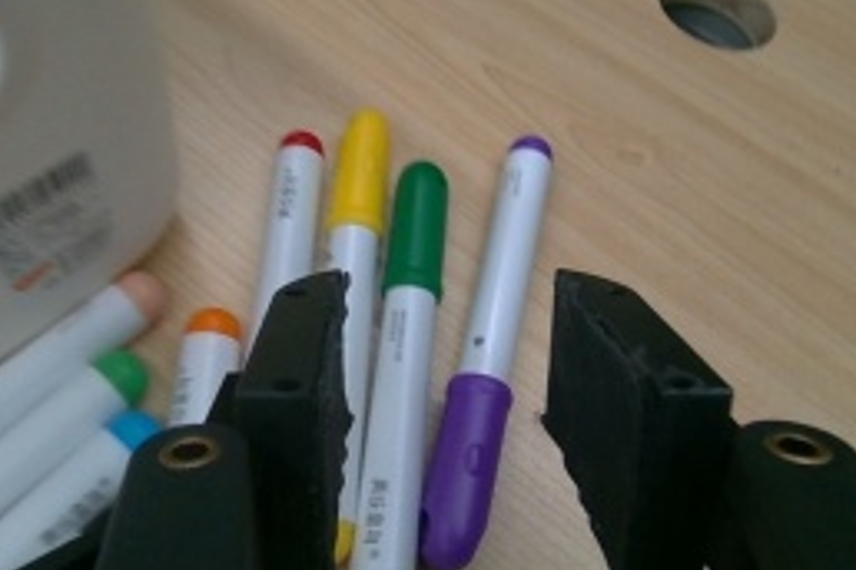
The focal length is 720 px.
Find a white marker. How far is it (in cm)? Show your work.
Pixel: (389, 485)
Edge pixels: (374, 406), (427, 411)
Size in the image = √((427 − 374)² + (411 − 406)²) = 53 px
Real size ≈ 1.3 cm
Distance = focal length × real size ÷ size in the image = 720 × 1.3 ÷ 53 = 17.7 cm
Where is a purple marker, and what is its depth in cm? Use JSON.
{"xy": [459, 492], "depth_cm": 16.7}
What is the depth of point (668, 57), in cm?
27.4
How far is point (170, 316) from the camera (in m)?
0.198
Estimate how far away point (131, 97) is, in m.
0.148
